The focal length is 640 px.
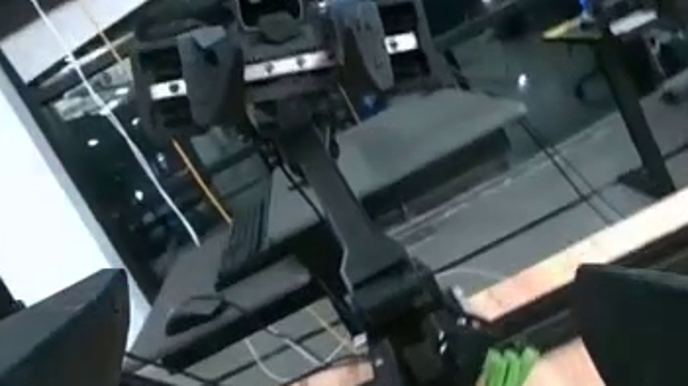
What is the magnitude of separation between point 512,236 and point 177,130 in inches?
111.27

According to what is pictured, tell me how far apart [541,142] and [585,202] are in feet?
2.52

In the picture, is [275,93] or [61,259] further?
[61,259]

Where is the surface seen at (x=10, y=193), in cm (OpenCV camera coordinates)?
(-172.7, 0.0, 314.3)

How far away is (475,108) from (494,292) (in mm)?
436

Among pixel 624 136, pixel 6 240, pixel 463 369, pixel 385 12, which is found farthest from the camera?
pixel 624 136

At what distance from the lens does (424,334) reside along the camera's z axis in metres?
0.66

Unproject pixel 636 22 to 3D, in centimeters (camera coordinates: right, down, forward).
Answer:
(99.6, -58.6, 223.3)

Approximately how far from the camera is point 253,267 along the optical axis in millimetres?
1160

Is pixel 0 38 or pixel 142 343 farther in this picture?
pixel 0 38

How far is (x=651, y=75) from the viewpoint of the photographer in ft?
11.38

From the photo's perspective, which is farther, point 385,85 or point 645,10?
point 645,10

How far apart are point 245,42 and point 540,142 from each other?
11.702 feet

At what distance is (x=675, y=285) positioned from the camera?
9.1 centimetres

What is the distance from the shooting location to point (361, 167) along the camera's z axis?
1178 mm

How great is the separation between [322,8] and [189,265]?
108.9 centimetres

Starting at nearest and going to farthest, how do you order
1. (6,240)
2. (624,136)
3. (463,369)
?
(463,369) → (6,240) → (624,136)

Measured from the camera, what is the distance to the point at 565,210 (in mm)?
3097

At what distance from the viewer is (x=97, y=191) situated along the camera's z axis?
367.1 cm

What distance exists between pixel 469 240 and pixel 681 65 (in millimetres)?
1482

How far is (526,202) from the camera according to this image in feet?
11.10

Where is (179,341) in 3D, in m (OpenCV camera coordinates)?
(-0.269, 0.242, 1.016)

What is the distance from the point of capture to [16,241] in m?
3.09
